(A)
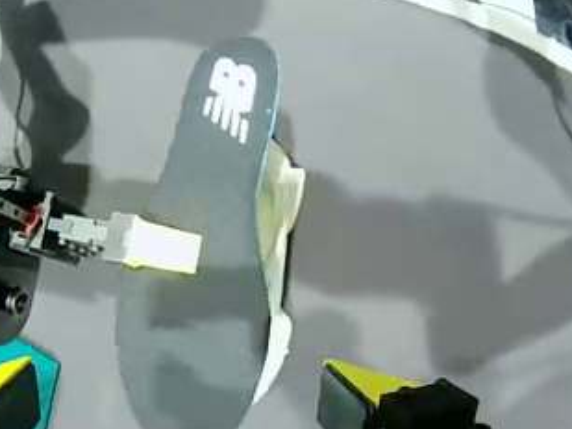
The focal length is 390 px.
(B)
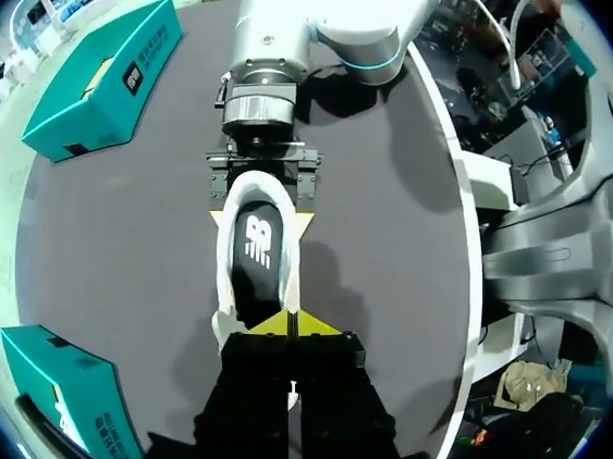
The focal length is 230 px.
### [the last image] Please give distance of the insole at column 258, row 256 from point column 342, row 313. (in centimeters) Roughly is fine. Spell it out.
Fourteen centimetres

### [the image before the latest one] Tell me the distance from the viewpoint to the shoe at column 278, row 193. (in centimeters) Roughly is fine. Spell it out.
Thirty-eight centimetres

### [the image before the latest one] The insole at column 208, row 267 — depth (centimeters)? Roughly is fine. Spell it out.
Twenty-one centimetres

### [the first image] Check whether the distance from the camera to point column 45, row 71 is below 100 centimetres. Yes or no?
Yes

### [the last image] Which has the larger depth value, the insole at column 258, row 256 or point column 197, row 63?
Point column 197, row 63

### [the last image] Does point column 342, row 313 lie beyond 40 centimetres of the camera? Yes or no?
No

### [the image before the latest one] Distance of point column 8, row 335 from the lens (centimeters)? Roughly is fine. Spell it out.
Nineteen centimetres

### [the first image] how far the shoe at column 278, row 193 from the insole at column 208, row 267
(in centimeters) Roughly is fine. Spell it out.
Eighteen centimetres

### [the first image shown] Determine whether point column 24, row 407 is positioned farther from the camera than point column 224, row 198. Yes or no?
No

